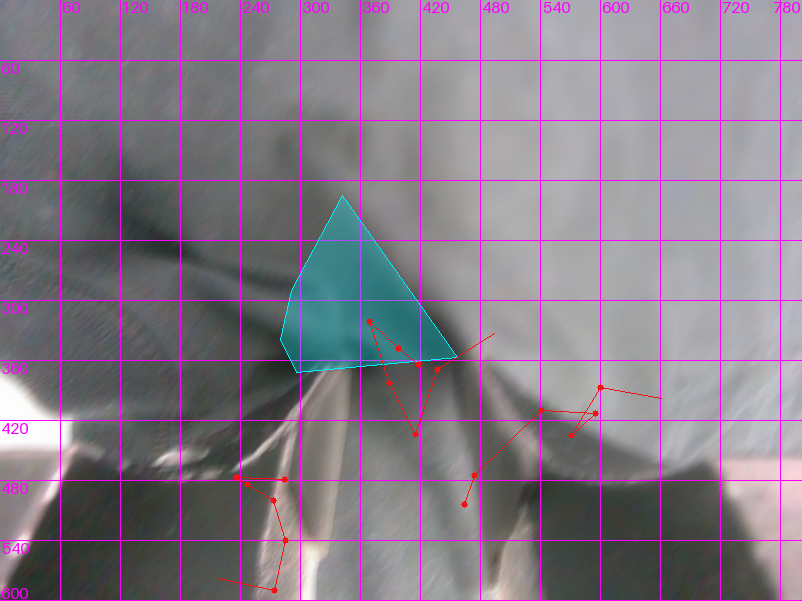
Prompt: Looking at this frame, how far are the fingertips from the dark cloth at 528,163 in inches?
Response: 3.3

